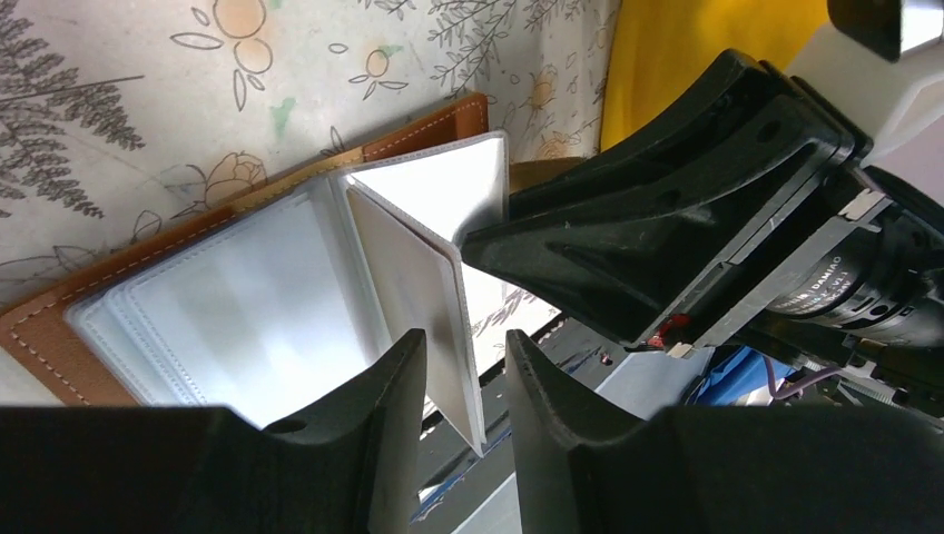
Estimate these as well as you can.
does the gripper need to shift right to line up with the brown cover at pixel (40,339)
(Y/N)
Answer:
N
